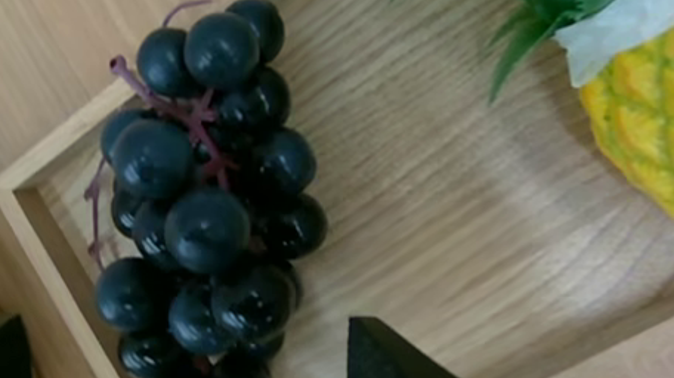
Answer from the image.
The grape @ (x=204, y=236) is approximately 21 millimetres in width.
The camera is separated from the grape @ (x=204, y=236) by 136 millimetres.
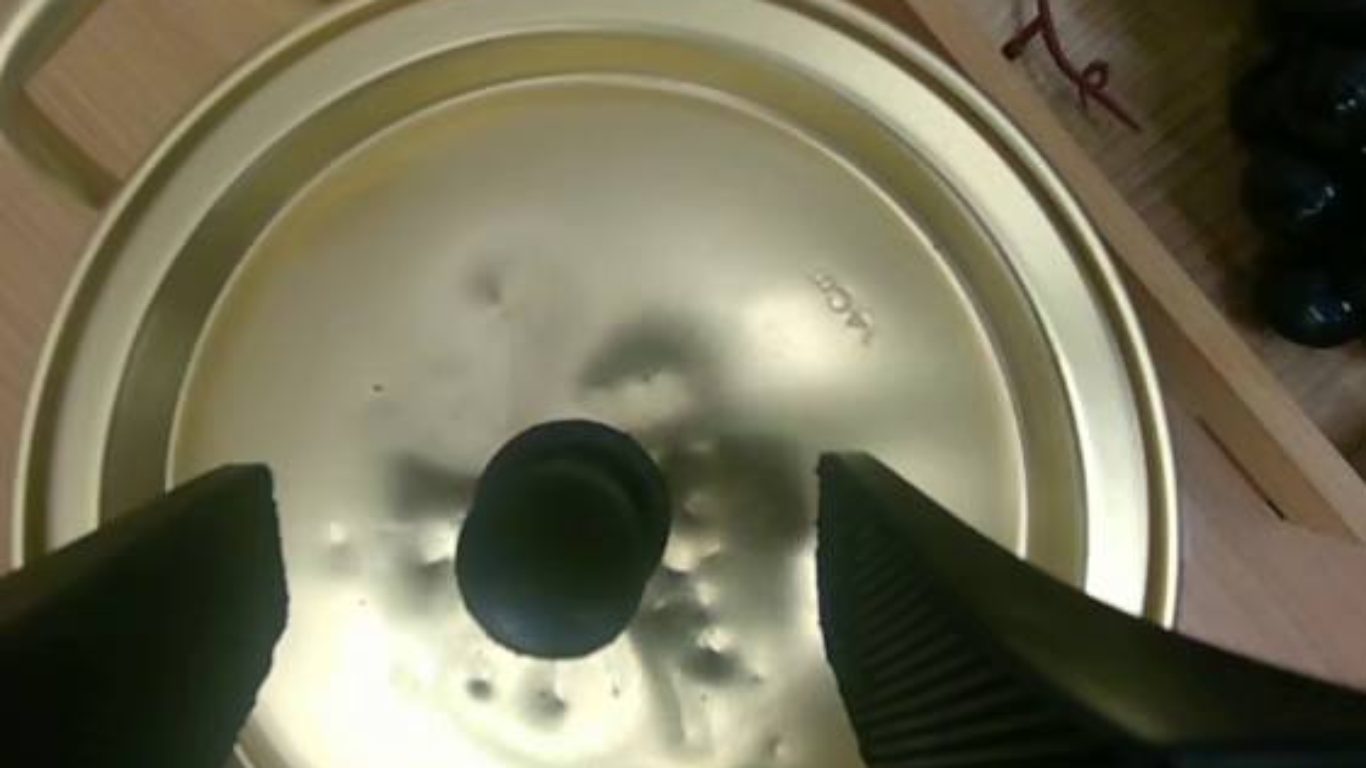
The single black knob @ (x=562, y=535) is approximately 24 millimetres in width.
The camera is separated from the single black knob @ (x=562, y=535) by 113 millimetres.
